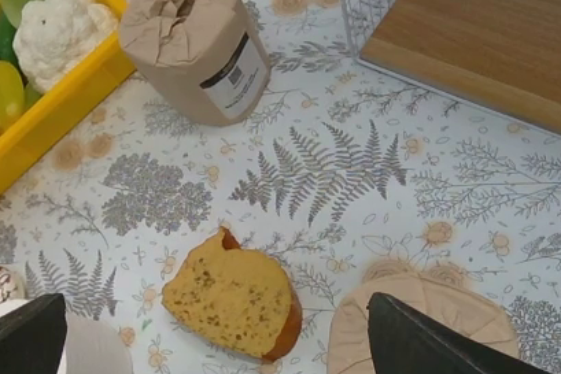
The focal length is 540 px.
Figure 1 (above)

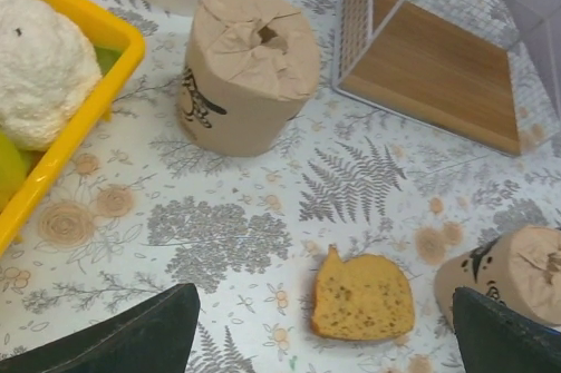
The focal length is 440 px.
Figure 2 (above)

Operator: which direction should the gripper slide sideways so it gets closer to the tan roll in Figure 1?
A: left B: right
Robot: A: left
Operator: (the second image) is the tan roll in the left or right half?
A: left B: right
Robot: B: right
